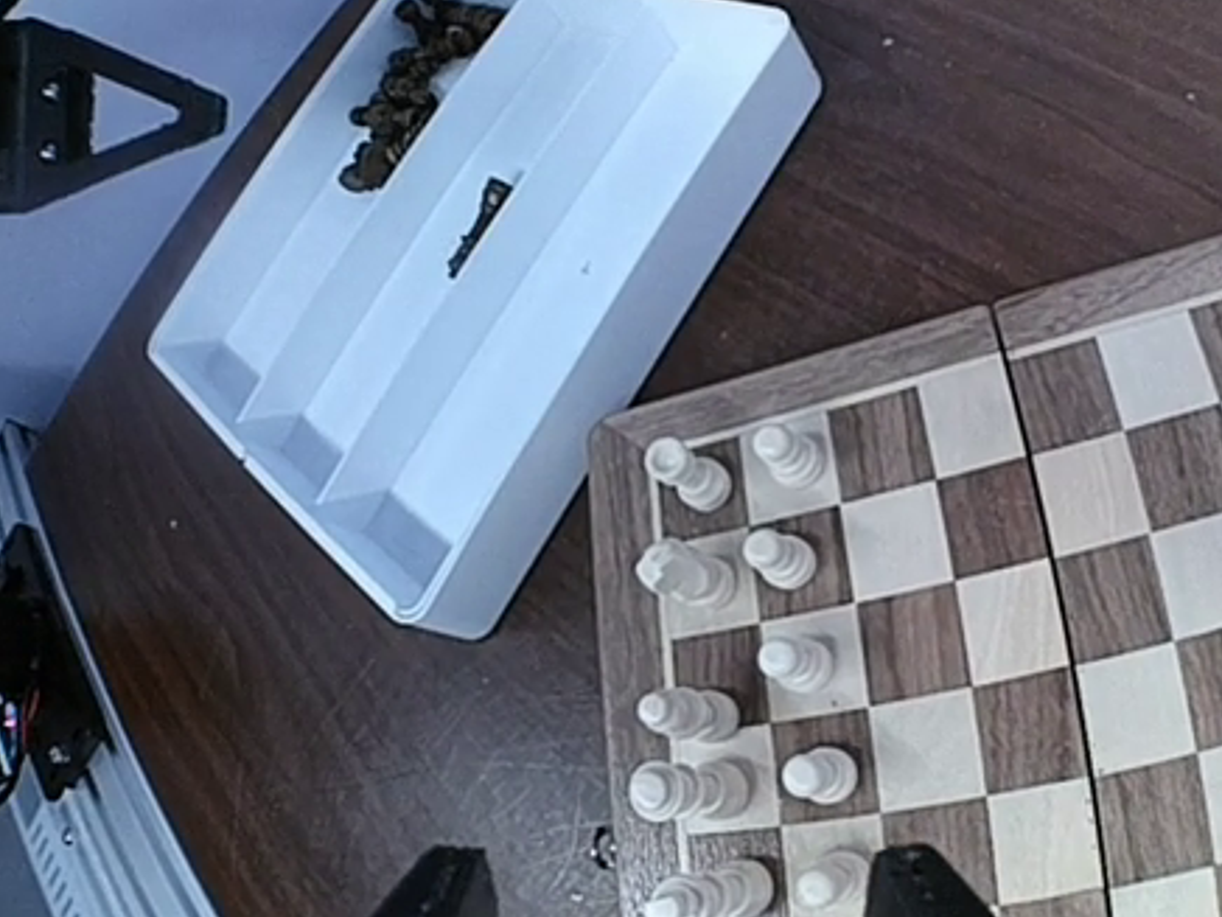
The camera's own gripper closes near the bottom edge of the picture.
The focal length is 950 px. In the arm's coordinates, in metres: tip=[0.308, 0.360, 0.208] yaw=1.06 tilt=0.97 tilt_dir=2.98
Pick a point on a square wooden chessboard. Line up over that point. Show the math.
Square wooden chessboard: at (1175, 593)
Spot straight below the gripper: (975, 845)
Gap right in the picture: about 0.065 m
Gap up in the picture: about 0.059 m
Picture right, in the arm's axes = (cos(yaw), sin(yaw)) = (cos(1.06), sin(1.06)) = (0.489, 0.872)
Picture up, in the arm's axes = (-sin(yaw), cos(yaw)) = (-0.872, 0.489)
Move = gap right * picture right + gap up * picture up = 0.065 * (0.489, 0.872) + 0.059 * (-0.872, 0.489) = (-0.020, 0.086) m
New position = tip + move = (0.308, 0.360) + (-0.020, 0.086) = (0.288, 0.446) m
Length of the move = sqrt((-0.020)^2 + 0.086^2) = 0.088 m
Already lined up (within 0.02 m)? 0.088 >= 0.02, so no
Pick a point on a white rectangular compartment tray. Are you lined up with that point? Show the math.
White rectangular compartment tray: at (416, 408)
Spot straight below the gripper: (975, 845)
Gap right in the picture: about -0.204 m
Gap up in the picture: about 0.179 m
Picture right, in the arm's axes = (cos(yaw), sin(yaw)) = (cos(1.06), sin(1.06)) = (0.489, 0.872)
Picture up, in the arm's axes = (-sin(yaw), cos(yaw)) = (-0.872, 0.489)
Move = gap right * picture right + gap up * picture up = -0.204 * (0.489, 0.872) + 0.179 * (-0.872, 0.489) = (-0.256, -0.090) m
New position = tip + move = (0.308, 0.360) + (-0.256, -0.090) = (0.052, 0.270) m
Length of the move = sqrt((-0.256)^2 + (-0.090)^2) = 0.271 m
Lined up (within 0.02 m)? 0.271 >= 0.02, so no
